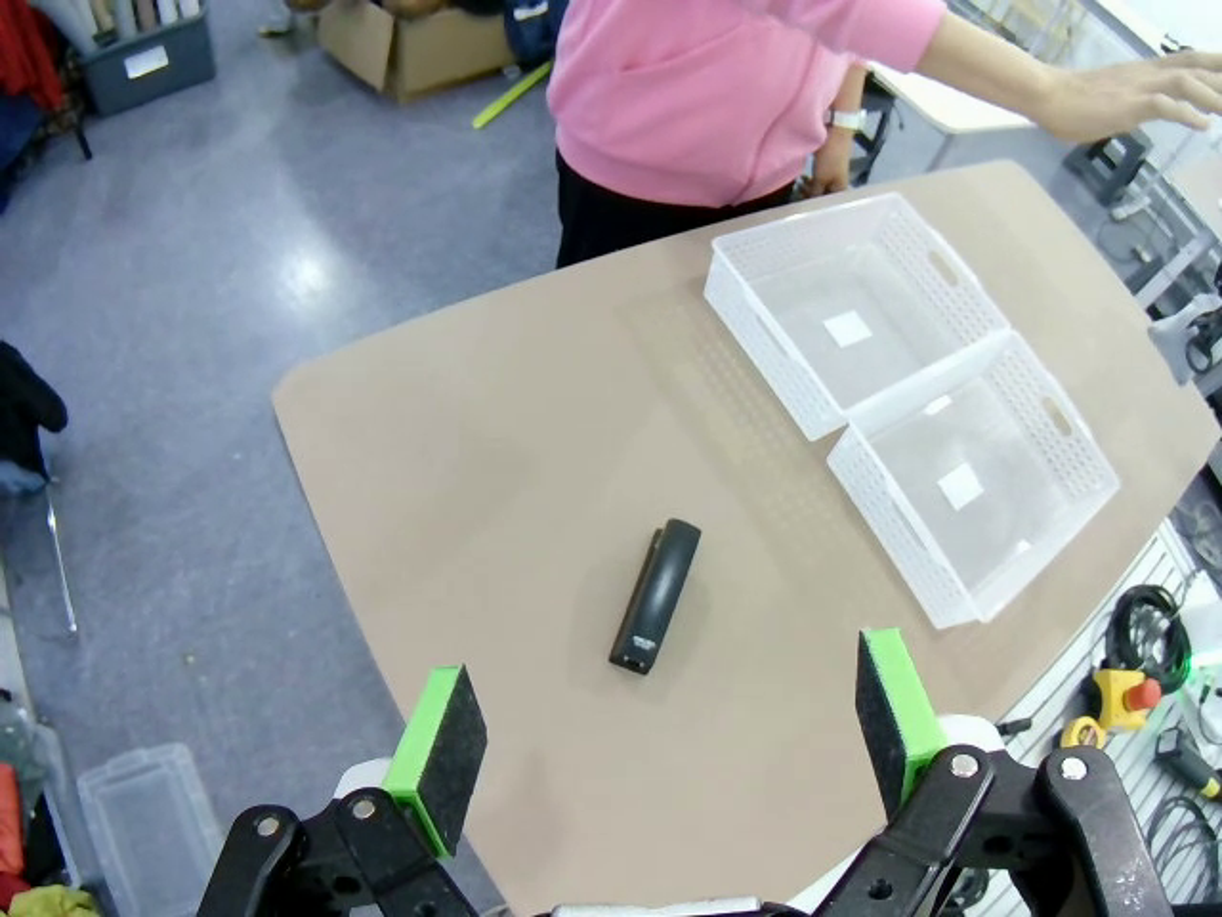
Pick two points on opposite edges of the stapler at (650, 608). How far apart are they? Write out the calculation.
True size ≈ 12.1 cm
Endpoints: (628, 670), (683, 519)
Size in the image = sqrt((683 - 628)^2 + (670 - 519)^2) = 161 px
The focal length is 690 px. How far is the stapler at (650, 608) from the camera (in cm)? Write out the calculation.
Distance from the camera = focal length * true size / size in the image = 690 * 12.1 / 161 = 51.9 cm
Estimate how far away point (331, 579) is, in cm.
138.5
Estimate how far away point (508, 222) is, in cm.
190.2
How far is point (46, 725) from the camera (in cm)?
108.3
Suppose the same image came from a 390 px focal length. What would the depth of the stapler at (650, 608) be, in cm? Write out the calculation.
Distance from the camera = focal length * true size / size in the image = 390 * 12.1 / 161 = 29.3 cm
